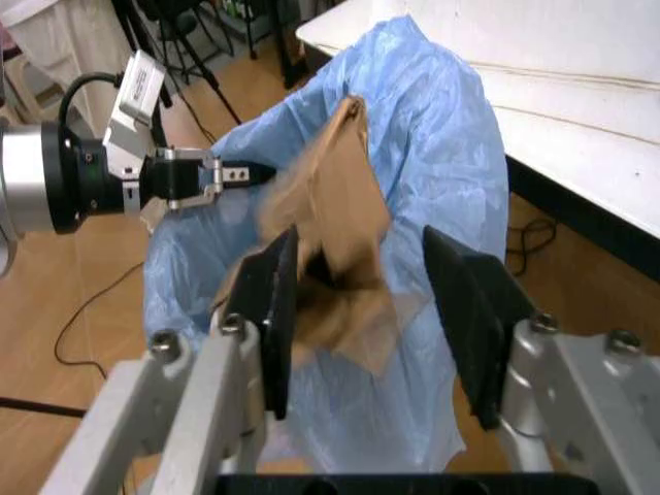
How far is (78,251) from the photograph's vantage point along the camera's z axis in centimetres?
166.8

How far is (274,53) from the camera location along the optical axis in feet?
8.31

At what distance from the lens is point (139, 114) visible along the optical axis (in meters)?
0.27

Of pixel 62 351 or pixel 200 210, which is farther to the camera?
pixel 62 351

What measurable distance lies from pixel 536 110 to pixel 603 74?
94 mm

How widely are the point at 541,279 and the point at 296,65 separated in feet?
5.56

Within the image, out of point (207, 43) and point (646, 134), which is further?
point (207, 43)

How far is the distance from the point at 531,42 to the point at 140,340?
1.41 metres

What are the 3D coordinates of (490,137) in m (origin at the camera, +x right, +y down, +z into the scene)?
(0.104, -0.054, 0.211)

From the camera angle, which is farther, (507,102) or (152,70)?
(507,102)

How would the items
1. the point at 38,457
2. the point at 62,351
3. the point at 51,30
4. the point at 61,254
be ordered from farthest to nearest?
1. the point at 61,254
2. the point at 62,351
3. the point at 38,457
4. the point at 51,30

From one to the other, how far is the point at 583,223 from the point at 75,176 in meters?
0.45

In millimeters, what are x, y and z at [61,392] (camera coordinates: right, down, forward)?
(-997, 399, 1236)

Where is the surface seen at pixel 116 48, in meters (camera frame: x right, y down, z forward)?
(-0.642, -0.460, 1.003)

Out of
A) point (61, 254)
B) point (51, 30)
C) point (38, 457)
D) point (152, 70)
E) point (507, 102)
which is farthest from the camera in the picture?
point (61, 254)

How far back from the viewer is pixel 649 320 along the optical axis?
101.0 centimetres

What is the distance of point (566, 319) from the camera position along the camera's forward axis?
1.06 m

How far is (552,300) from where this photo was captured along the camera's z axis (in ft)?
3.62

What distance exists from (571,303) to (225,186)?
120.1cm

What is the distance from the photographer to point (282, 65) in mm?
2140

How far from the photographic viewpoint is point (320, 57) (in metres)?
0.59

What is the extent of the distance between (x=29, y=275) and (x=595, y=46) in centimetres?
222.1

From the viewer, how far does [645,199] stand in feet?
0.93
